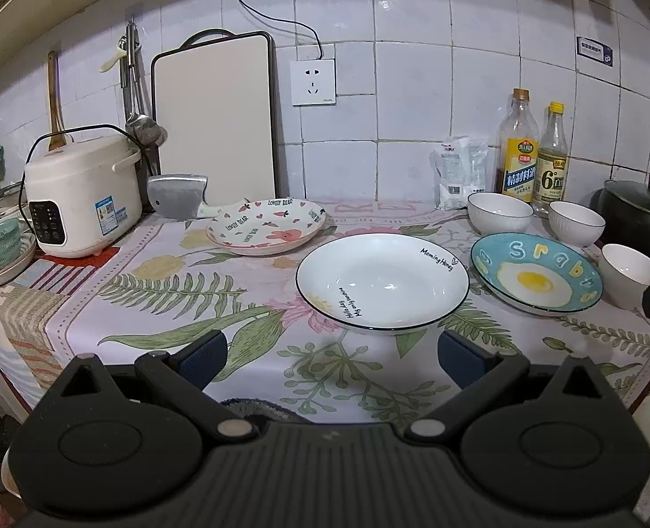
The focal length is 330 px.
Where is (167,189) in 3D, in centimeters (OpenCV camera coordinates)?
(-34.3, -16.0, 64.8)

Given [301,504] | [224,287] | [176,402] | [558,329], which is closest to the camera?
[301,504]

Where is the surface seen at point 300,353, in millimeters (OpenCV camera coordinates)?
(-25, 91, 323)

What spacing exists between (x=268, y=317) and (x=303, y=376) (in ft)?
0.31

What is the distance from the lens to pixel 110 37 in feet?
1.70

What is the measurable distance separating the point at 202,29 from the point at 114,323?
58.7 cm

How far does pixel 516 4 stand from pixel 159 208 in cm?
89.2

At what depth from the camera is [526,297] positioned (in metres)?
0.36

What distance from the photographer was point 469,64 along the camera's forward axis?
0.52 meters

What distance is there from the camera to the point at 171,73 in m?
0.55

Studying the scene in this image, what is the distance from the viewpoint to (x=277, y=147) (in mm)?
641

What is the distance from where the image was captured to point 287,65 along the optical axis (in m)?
0.56

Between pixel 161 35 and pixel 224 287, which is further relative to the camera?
pixel 161 35

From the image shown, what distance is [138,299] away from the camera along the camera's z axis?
41.1 centimetres

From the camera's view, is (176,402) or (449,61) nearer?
(176,402)

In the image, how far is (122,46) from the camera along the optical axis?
507mm

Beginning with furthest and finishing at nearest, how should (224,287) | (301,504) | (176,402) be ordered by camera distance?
1. (224,287)
2. (176,402)
3. (301,504)

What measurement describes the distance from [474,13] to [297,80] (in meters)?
0.39

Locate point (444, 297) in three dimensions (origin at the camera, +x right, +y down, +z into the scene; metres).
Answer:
(0.139, 0.039, 0.367)

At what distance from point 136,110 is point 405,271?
0.67 meters

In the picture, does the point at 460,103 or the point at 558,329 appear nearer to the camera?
the point at 558,329

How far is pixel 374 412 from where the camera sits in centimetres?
28.4
